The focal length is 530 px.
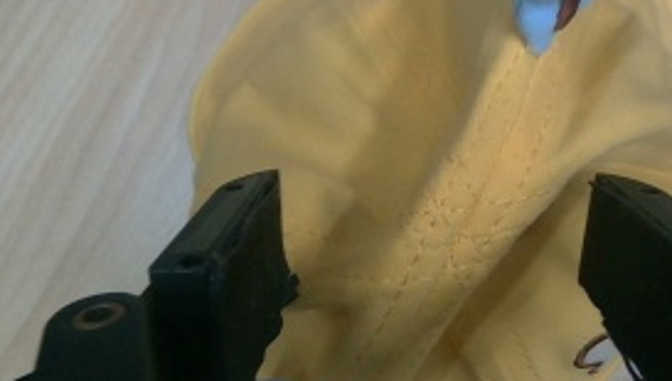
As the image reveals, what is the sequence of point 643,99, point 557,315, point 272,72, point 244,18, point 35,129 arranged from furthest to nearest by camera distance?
point 35,129, point 244,18, point 272,72, point 557,315, point 643,99

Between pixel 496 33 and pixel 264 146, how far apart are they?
0.212 feet

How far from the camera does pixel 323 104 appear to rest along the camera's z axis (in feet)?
0.428

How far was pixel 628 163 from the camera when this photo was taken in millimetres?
88

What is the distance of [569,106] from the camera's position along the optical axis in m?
0.091

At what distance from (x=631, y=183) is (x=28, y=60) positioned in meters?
0.260

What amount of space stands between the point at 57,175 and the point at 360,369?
0.693ft

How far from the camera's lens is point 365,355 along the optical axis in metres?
0.089

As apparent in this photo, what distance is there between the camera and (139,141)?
0.246m

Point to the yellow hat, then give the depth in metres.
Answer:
[444, 205], 0.086 metres

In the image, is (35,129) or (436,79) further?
(35,129)

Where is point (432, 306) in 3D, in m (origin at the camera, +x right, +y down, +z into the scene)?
(0.016, 0.019, 0.087)

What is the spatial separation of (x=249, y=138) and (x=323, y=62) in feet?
0.092

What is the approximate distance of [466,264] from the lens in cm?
8.8

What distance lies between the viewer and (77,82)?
251 mm

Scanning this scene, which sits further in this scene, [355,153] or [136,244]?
[136,244]

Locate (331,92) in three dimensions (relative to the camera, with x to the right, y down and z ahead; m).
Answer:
(-0.001, -0.025, 0.135)

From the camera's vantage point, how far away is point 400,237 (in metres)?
0.089
